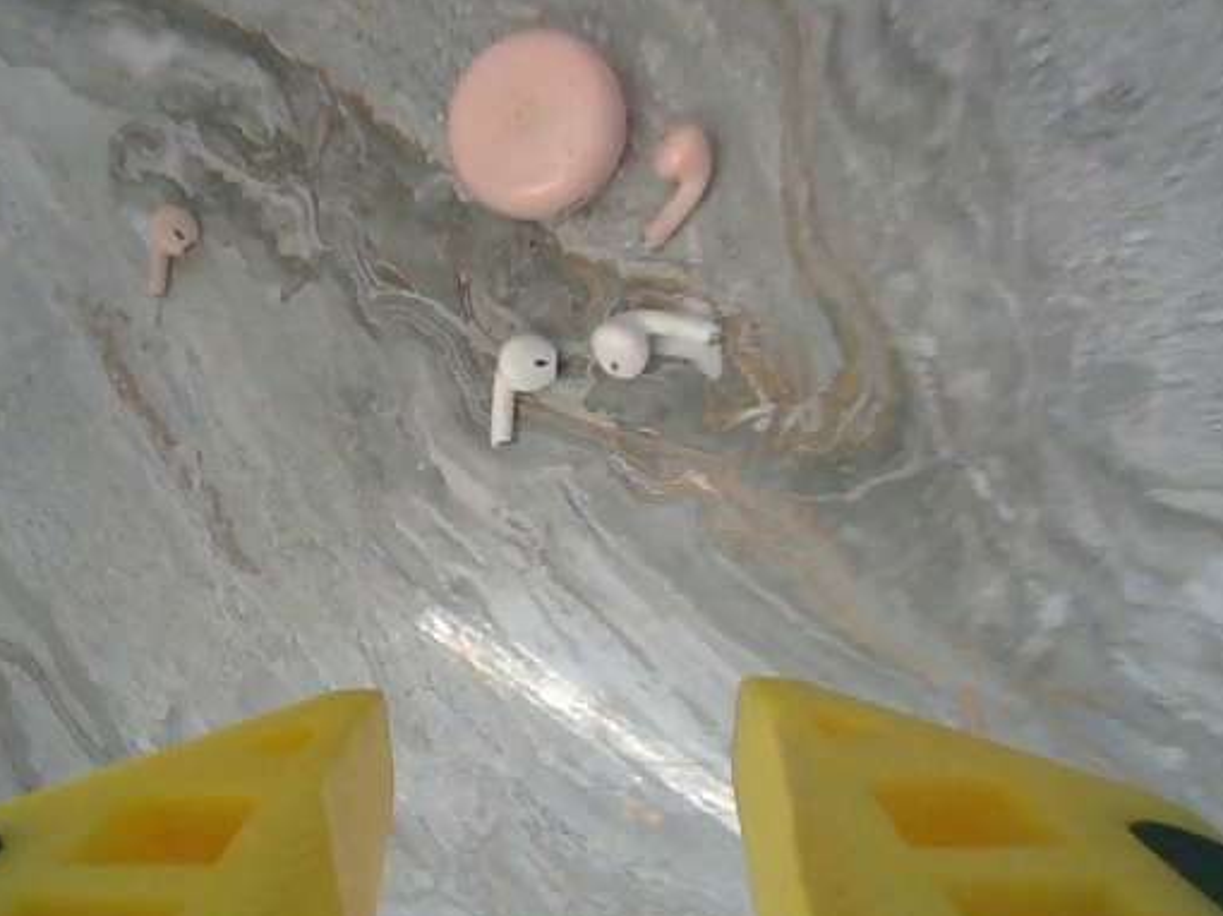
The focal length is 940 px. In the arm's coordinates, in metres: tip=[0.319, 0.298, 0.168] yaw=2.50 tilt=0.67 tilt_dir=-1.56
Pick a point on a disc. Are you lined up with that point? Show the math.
Disc: pixel (538, 118)
Where the gripper would land if it went straight down: (825, 555)
Offset right in the image ≈ -0.063 m
Offset up in the image ≈ 0.111 m
Image right, in the arm's axes = (cos(yaw), sin(yaw)) = (cos(2.50), sin(2.50)) = (-0.801, 0.598)
Image up, in the arm's axes = (-sin(yaw), cos(yaw)) = (-0.598, -0.801)
Move = offset right × image right + offset up × image up = -0.063 × (-0.801, 0.598) + 0.111 × (-0.598, -0.801) = (-0.016, -0.127) m
New position = tip + move = (0.319, 0.298) + (-0.016, -0.127) = (0.303, 0.171) m
Length of the move = √((-0.016)² + (-0.127)²) = 0.128 m
Lined up (within 0.02 m)? 0.128 ≥ 0.02, so no
